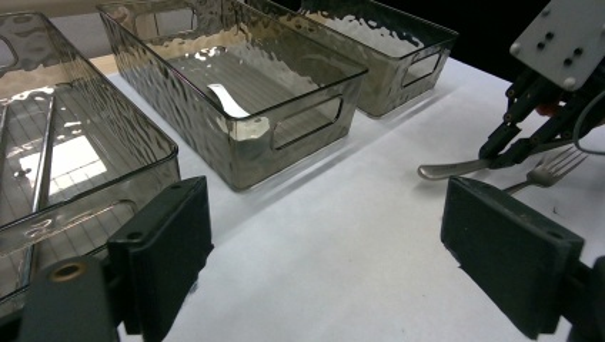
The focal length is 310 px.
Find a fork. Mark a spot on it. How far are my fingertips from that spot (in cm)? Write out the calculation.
Where the fingertips would meet: pixel (328, 191), depth ≈ 11.4 cm
Fork: pixel (551, 170), depth ≈ 33.3 cm
Ahead = object depth - fingertip depth = 33.3 - 11.4 = 21.9 cm
Right of the fingertips ≈ 26.0 cm
Down from the fingertips ≈ -0.8 cm
Straight-line distance = √(ahead² + right² + down²) = √(21.9² + 26.0² + (-0.8)²) = 34.0 cm
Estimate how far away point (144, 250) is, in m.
0.062
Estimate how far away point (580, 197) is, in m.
0.311
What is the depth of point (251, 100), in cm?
36.3
